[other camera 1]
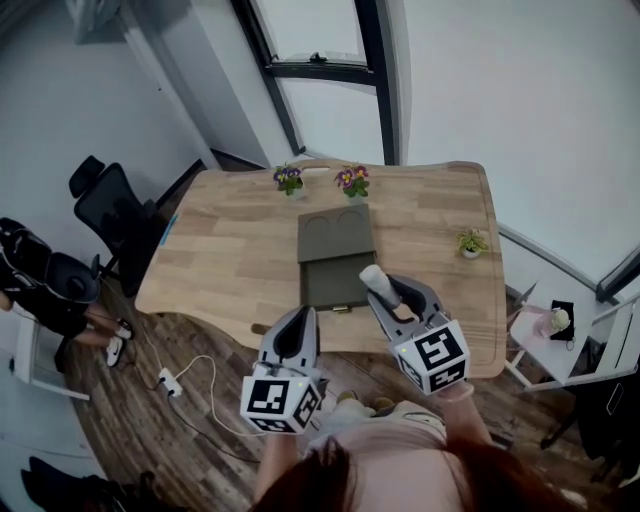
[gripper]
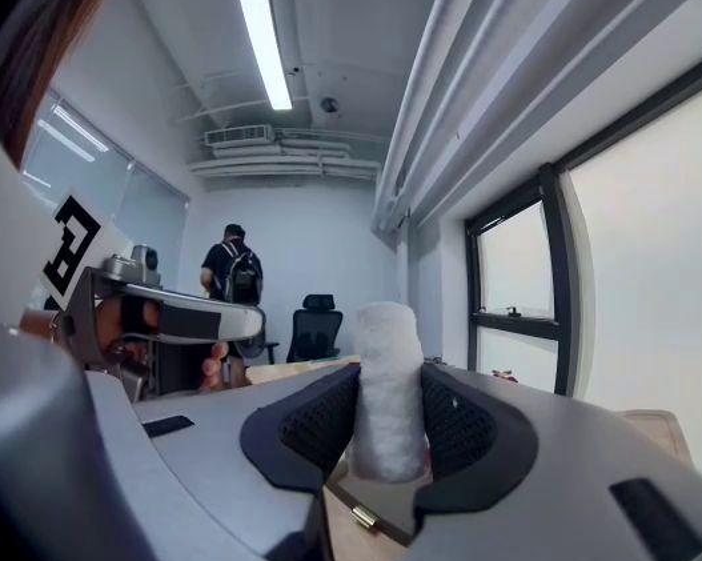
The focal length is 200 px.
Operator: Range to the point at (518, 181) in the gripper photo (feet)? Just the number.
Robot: 2.9
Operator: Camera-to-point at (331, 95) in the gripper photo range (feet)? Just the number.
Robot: 6.1
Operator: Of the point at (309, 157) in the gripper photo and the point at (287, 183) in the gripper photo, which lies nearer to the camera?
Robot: point at (309, 157) in the gripper photo
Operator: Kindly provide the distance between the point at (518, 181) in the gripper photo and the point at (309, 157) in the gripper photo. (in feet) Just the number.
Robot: 7.7
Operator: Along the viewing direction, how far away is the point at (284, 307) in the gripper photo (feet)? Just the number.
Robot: 9.1
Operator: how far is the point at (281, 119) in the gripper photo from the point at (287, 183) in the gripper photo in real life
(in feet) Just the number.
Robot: 3.1
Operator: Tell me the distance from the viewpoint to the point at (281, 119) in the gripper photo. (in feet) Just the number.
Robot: 7.9
